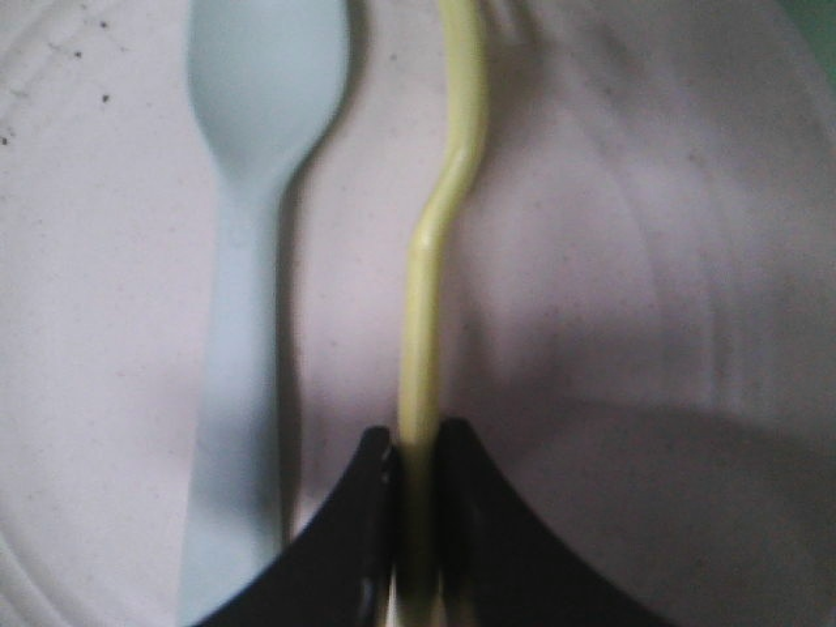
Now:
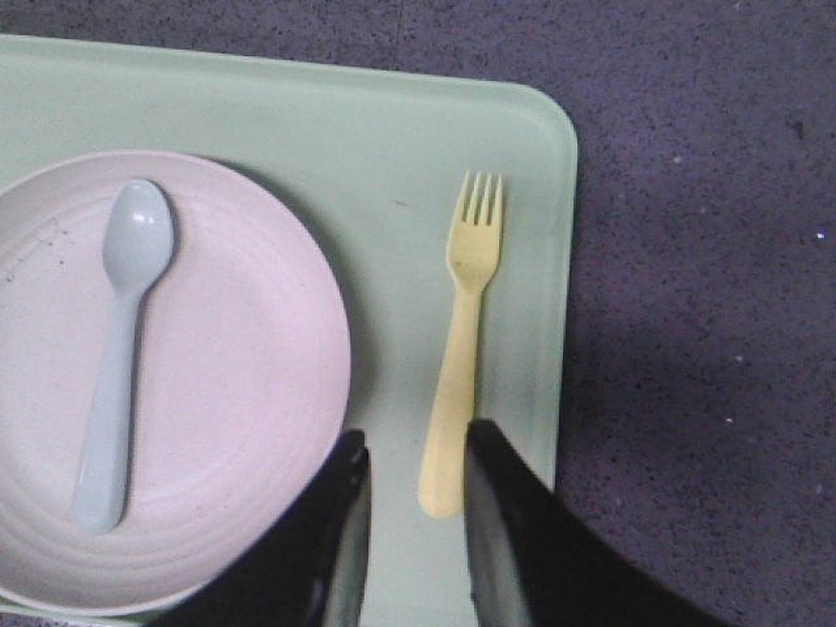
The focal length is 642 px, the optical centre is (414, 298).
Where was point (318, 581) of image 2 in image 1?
on the gripper
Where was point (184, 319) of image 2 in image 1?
[384, 240]
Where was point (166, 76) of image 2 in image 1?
out of view
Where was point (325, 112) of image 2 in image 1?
out of view
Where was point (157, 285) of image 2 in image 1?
[318, 156]
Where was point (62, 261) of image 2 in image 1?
[106, 97]
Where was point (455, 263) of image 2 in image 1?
out of view
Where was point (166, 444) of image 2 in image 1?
hidden
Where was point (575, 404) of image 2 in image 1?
out of view
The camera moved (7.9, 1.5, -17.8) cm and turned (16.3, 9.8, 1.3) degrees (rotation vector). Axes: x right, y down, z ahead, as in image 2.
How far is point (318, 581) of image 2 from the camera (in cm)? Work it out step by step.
Same point in image 1: it moves with the camera, so can't triangulate
Depth ≈ 6.8 cm
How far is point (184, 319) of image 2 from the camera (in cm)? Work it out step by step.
Same point in image 1: (384, 240)
Lens distortion: small
Corrected for the turn = (384, 240) rotated by (-16.3, -9.8, -1.3) degrees = (271, 428)
Parallax in y = 428 - 319 = 109 px
Pixels from centre = 428 - 298 = 130 px
Depth = (focal length × move down - pixels from centre × move ahead) / parallax = (642 × 1.5 - 130 × (-17.8)) / 109 = (963 - (-2314)) / 109 = 3277 / 109 = 30.1 cm
